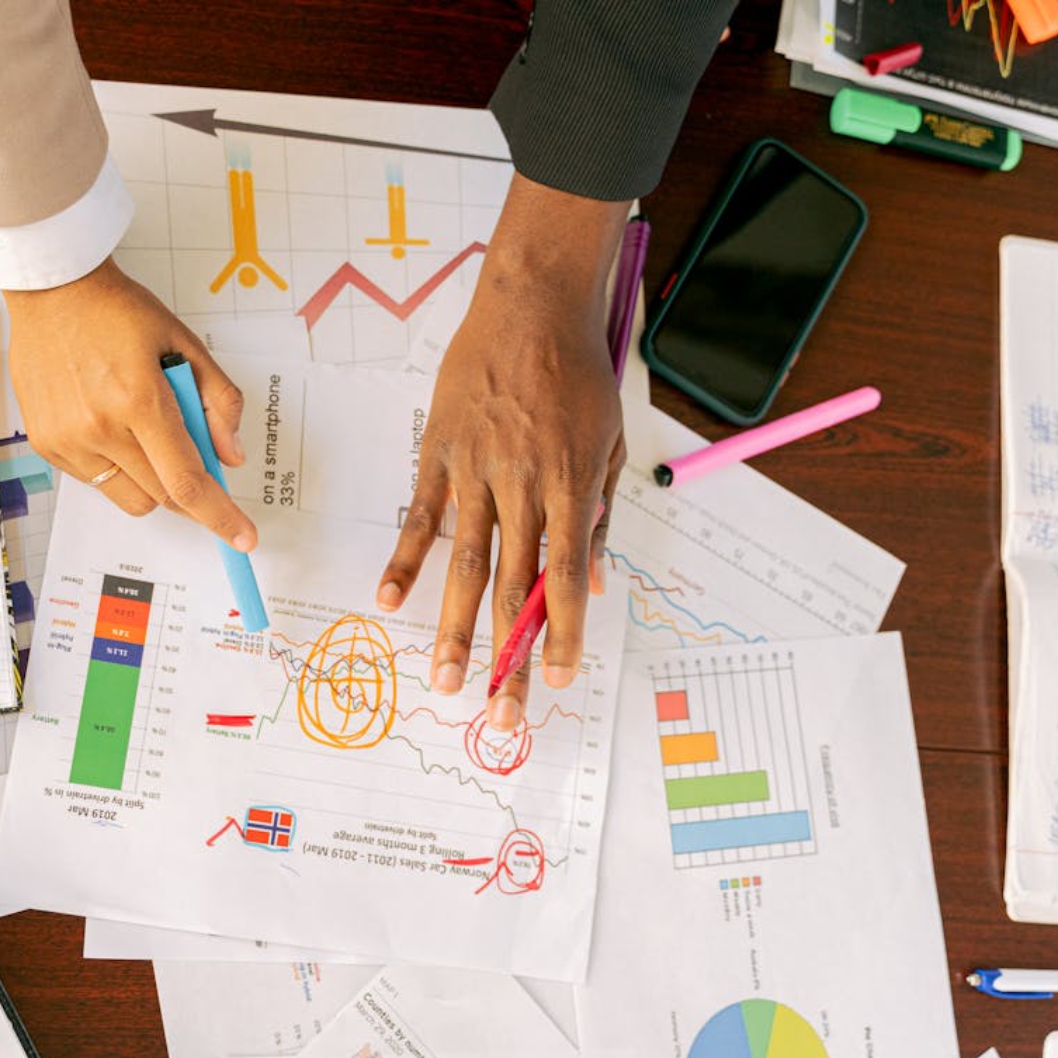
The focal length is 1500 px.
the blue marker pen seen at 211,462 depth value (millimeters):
756
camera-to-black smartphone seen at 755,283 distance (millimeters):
807
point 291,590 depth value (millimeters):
773
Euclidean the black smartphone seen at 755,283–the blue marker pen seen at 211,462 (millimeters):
309
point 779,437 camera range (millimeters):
801
